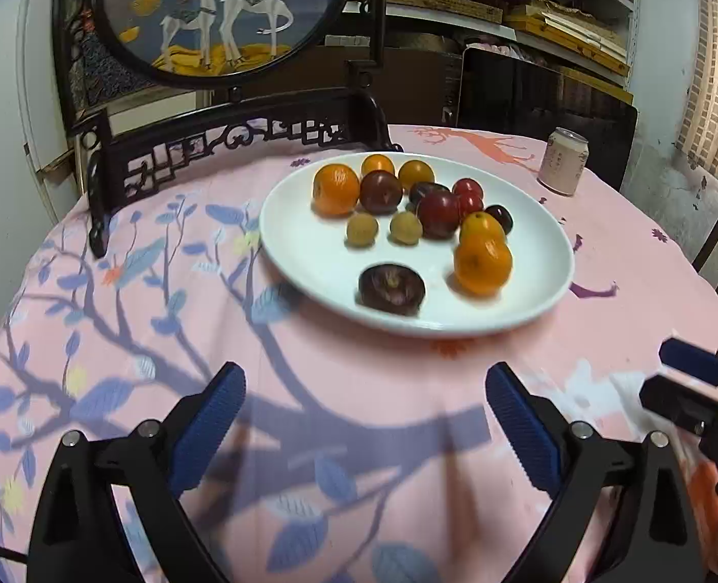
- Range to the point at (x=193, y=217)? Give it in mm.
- I'd estimate 271 millimetres.
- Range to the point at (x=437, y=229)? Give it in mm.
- I'd estimate 242 millimetres.
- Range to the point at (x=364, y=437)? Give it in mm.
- I'd estimate 146 millimetres.
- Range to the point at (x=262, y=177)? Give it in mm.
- I'd estimate 341 millimetres.
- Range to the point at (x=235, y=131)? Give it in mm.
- I'd estimate 320 millimetres.
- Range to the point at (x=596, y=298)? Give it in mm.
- I'd estimate 222 millimetres.
